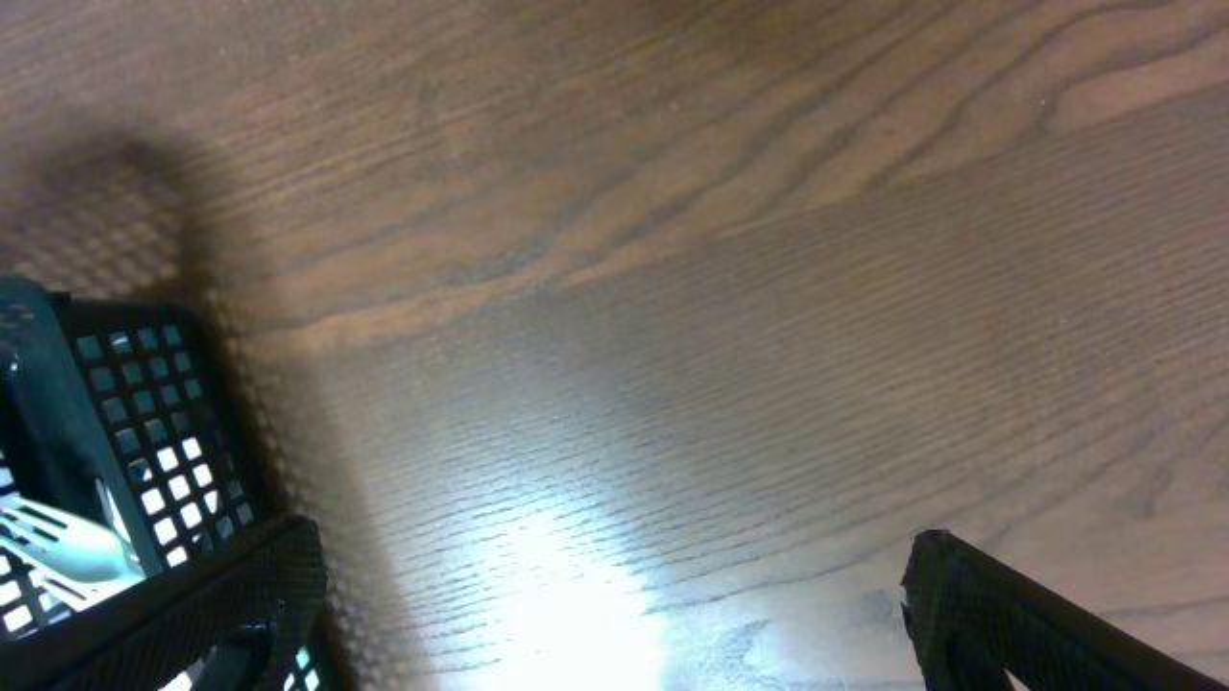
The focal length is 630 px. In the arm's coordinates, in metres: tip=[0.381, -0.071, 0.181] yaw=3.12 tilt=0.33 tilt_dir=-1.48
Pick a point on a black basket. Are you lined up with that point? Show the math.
Black basket: pixel (118, 402)
Going straight down, the gripper lands at: (626, 377)
Offset right in the image ≈ -0.186 m
Offset up in the image ≈ -0.001 m
Image right, in the arm's axes = (cos(yaw), sin(yaw)) = (cos(3.12), sin(3.12)) = (-1.000, 0.022)
Image up, in the arm's axes = (-sin(yaw), cos(yaw)) = (-0.022, -1.000)
Move = offset right × image right + offset up × image up = -0.186 × (-1.000, 0.022) + (-0.001) × (-0.022, -1.000) = (0.186, -0.003) m
Target = tip + move = (0.381, -0.071) + (0.186, -0.003) = (0.567, -0.074) m
Distance to move = √(0.186² + (-0.003)²) = 0.186 m
Lined up (within 0.02 m)? 0.186 ≥ 0.02, so no
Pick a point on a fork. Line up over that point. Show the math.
Fork: pixel (83, 559)
Going straight down, the gripper lands at: (626, 377)
Offset right in the image ≈ -0.247 m
Offset up in the image ≈ -0.083 m
Image right, in the arm's axes = (cos(yaw), sin(yaw)) = (cos(3.12), sin(3.12)) = (-1.000, 0.022)
Image up, in the arm's axes = (-sin(yaw), cos(yaw)) = (-0.022, -1.000)
Move = offset right × image right + offset up × image up = -0.247 × (-1.000, 0.022) + (-0.083) × (-0.022, -1.000) = (0.249, 0.078) m
Target = tip + move = (0.381, -0.071) + (0.249, 0.078) = (0.630, 0.007) m
Distance to move = √(0.249² + 0.078²) = 0.261 m
Already lined up (within 0.02 m)? 0.261 ≥ 0.02, so no
